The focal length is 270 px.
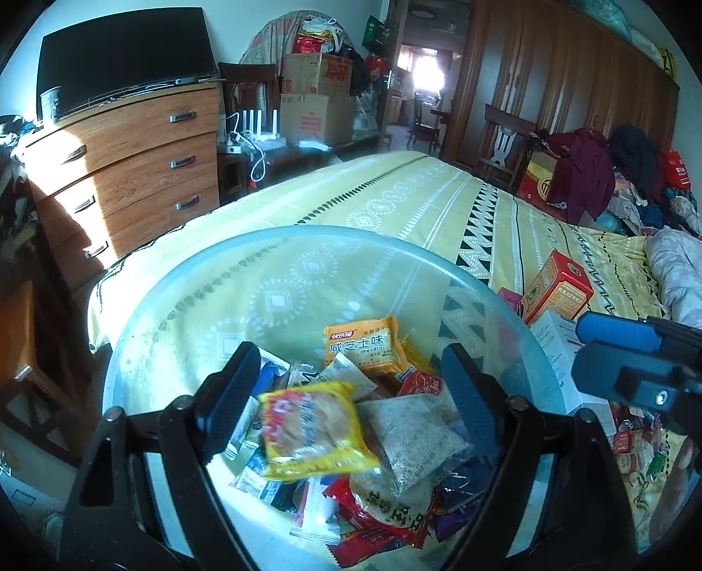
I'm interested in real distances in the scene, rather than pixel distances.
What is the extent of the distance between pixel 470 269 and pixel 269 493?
0.50 meters

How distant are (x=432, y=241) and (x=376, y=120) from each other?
5.781ft

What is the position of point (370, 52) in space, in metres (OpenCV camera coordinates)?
(0.238, -2.184, 1.905)

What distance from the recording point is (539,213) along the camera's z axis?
0.96 metres

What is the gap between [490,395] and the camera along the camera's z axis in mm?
69

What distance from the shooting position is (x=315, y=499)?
0.505 ft

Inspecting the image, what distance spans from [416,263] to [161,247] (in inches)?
15.68

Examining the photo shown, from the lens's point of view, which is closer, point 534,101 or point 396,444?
point 396,444

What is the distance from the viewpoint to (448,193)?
81.8cm

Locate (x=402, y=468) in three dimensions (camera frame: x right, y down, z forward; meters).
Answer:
(0.041, 0.137, 0.155)

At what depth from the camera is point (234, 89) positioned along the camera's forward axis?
3.594ft

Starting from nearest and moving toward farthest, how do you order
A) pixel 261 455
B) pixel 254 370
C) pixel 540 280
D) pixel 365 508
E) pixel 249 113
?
pixel 254 370
pixel 365 508
pixel 261 455
pixel 540 280
pixel 249 113

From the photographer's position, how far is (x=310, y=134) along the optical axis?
1.37 m

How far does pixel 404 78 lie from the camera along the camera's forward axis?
11.143 ft

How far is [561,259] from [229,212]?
599 mm

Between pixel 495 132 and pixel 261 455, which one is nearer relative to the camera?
pixel 261 455

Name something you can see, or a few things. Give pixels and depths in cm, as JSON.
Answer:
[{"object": "yellow-patterned bed", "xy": [395, 198], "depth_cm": 67.9}, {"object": "yellow snack packet", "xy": [315, 432], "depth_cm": 16.6}]

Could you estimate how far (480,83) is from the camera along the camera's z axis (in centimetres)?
140.5
